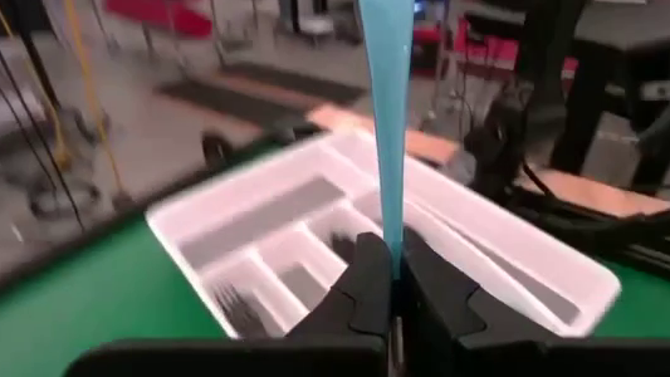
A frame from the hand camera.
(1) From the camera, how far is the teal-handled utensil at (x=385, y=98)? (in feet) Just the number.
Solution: 0.3
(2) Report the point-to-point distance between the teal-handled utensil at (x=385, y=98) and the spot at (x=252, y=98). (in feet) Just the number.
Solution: 10.1
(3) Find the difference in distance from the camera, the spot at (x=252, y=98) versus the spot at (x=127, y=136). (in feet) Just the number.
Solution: 1.6
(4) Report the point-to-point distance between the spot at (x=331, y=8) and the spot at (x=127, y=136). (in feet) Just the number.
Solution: 8.4
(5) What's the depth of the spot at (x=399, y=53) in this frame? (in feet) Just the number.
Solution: 0.3
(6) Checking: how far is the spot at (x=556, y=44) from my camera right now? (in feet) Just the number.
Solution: 1.3
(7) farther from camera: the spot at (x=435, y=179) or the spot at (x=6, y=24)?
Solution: spot at (x=6, y=24)
